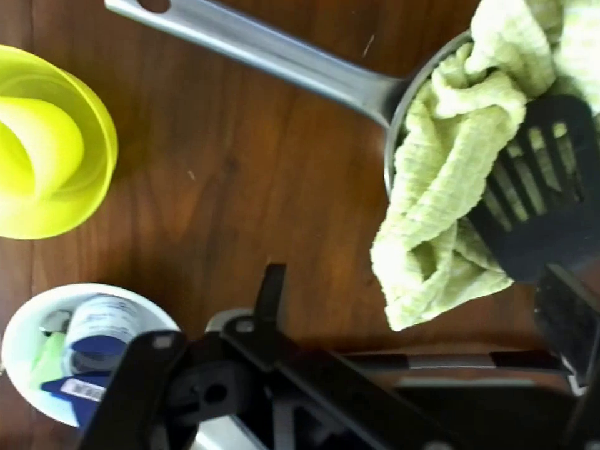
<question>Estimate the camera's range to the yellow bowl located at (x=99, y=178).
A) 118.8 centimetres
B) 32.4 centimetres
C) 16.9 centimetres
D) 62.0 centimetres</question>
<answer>B</answer>
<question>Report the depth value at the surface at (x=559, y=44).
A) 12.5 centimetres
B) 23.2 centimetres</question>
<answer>B</answer>
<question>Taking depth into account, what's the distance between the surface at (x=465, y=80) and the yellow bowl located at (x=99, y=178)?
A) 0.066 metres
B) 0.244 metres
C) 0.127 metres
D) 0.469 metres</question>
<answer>B</answer>
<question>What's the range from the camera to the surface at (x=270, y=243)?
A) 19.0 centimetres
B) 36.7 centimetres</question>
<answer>B</answer>
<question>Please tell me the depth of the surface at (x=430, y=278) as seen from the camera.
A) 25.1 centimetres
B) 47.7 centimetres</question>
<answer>A</answer>
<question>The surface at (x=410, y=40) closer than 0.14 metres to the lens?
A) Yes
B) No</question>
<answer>B</answer>
